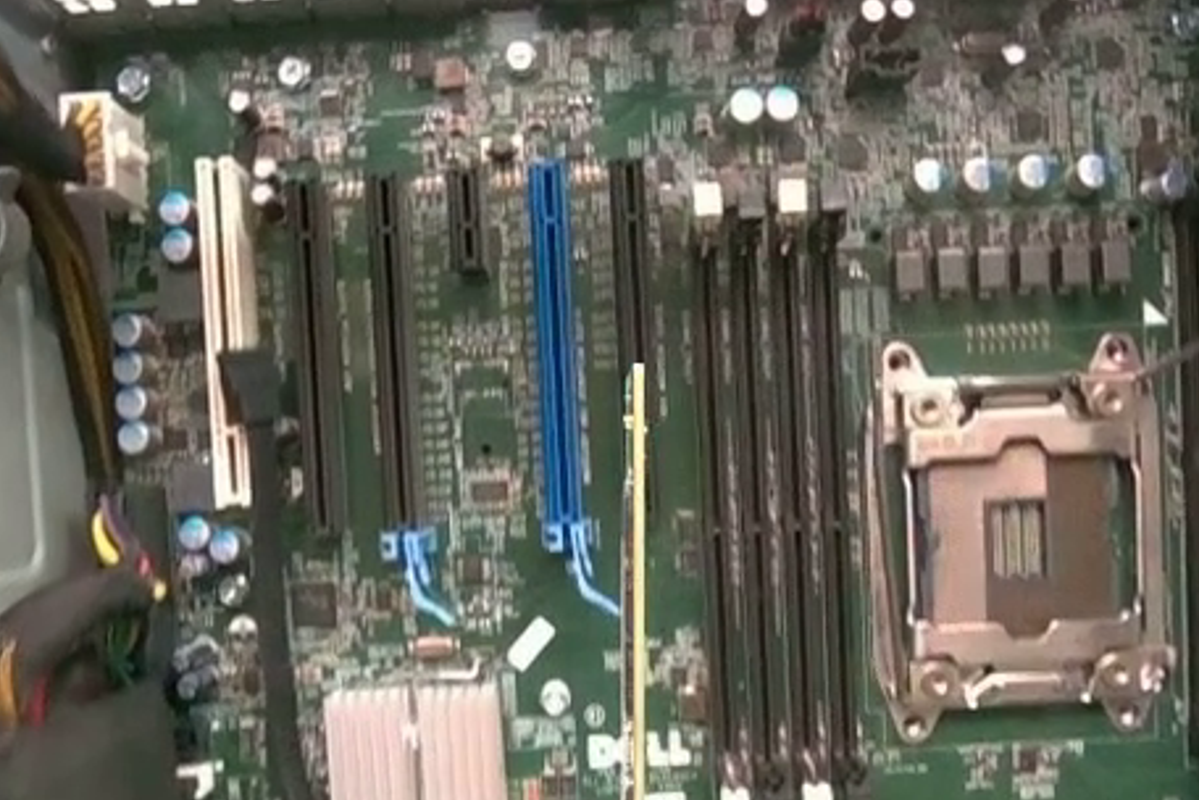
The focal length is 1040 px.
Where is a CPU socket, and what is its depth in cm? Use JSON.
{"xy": [1034, 527], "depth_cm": 26.6}
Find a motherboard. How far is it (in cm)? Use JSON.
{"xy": [968, 580], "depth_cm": 26.5}
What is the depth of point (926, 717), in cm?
26.8
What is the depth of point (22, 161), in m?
0.213
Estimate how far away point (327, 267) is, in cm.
26.0
